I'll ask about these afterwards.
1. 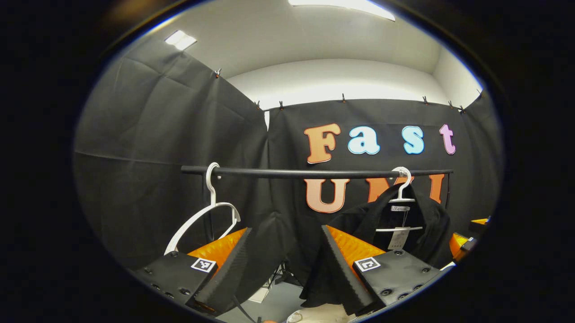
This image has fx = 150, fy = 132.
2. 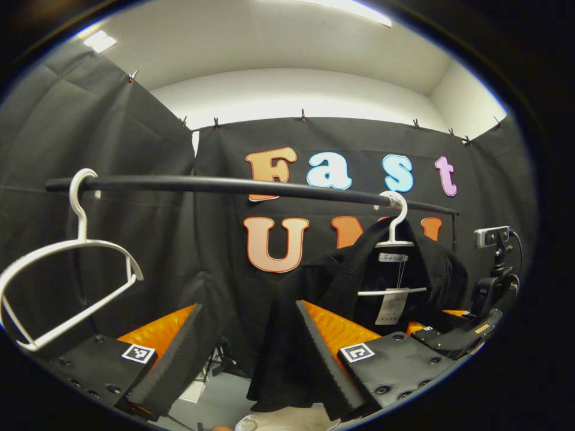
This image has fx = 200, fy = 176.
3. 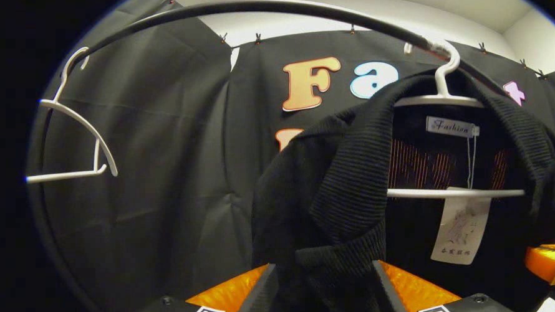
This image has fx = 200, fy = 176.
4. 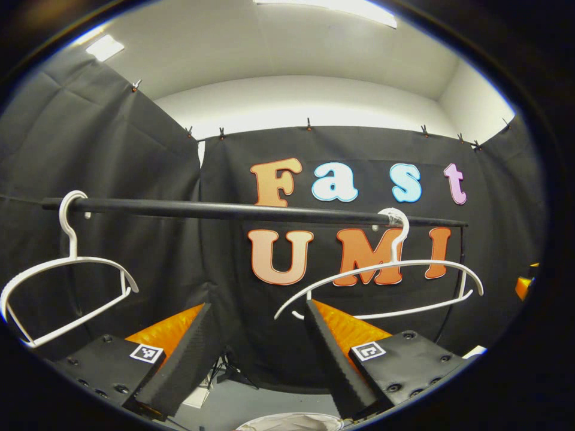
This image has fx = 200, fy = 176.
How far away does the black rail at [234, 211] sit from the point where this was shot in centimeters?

Approx. 21.3 centimetres.

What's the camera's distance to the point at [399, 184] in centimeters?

Approx. 93.7 centimetres.

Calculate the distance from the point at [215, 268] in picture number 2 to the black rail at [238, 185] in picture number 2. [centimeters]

Approx. 93.4 centimetres.

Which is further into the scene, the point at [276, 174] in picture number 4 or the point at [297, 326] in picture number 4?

The point at [276, 174] in picture number 4.

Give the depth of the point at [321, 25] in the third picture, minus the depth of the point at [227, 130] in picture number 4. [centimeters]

-23.1 centimetres.

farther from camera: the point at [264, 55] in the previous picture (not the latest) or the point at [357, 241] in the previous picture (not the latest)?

The point at [264, 55] in the previous picture (not the latest).

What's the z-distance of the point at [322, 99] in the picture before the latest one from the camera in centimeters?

Approx. 89.2 centimetres.

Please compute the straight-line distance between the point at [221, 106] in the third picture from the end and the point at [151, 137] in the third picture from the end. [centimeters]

Approx. 89.3 centimetres.

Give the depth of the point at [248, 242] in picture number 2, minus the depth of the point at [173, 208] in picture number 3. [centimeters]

29.0 centimetres.

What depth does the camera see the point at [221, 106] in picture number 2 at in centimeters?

Approx. 130.6 centimetres.

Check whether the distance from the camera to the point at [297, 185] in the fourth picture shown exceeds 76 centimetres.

Yes.

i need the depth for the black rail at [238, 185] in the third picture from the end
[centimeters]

Approx. 19.4 centimetres.

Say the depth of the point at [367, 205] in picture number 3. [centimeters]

Approx. 11.2 centimetres.

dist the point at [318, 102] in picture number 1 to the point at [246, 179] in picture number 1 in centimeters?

Approx. 99.0 centimetres.

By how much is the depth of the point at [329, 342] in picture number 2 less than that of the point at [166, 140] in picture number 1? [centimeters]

33.8 centimetres.

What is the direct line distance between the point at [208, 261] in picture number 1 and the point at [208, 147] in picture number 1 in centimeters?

Approx. 71.3 centimetres.

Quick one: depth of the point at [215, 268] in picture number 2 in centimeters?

Approx. 97.6 centimetres.

